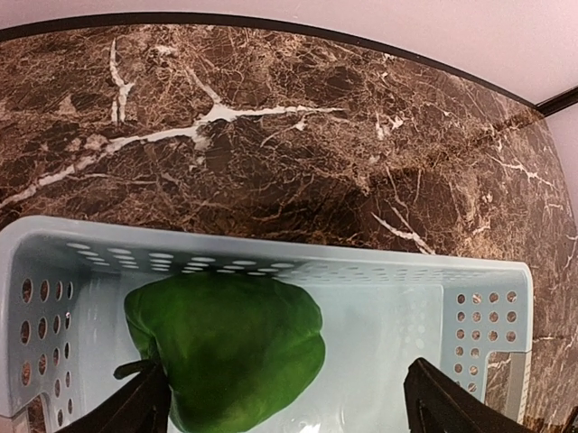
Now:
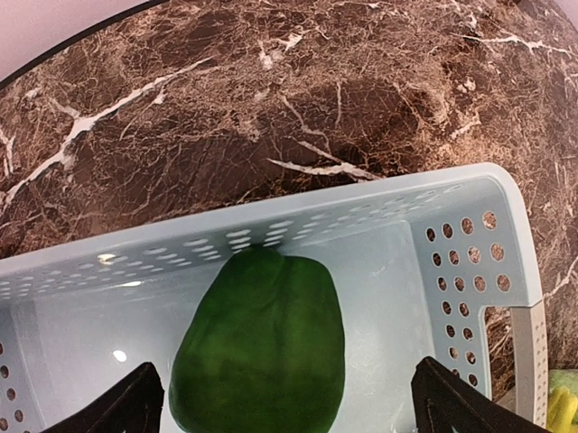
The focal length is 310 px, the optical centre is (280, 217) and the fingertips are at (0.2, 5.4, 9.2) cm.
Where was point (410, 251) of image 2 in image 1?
[440, 307]
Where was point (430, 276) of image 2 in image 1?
[450, 328]
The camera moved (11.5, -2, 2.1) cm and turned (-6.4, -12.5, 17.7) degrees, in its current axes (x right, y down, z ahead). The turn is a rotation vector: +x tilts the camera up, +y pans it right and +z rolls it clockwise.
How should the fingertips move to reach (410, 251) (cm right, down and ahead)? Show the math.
In image 1: (440, 307)
Lens distortion: too large to triangulate
Depth by eye ~ 18.0 cm
Right of the camera ~ 8.0 cm
Down from the camera ~ 2.1 cm
From the fingertips = (right, down, depth) - fingertips = (8.0, 2.1, 18.0) - (0.2, 5.4, 9.2) = (7.8, -3.3, 8.8) cm
Between the fingers? no
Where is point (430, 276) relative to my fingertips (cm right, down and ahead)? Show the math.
In image 1: (450, 328)
Lens distortion: too large to triangulate
Depth by eye ~ 16.8 cm
Right of the camera ~ 8.9 cm
Down from the camera ~ 3.5 cm
From the fingertips = (right, down, depth) - fingertips = (8.9, 3.5, 16.8) - (0.2, 5.4, 9.2) = (8.7, -1.9, 7.6) cm
Between the fingers? no
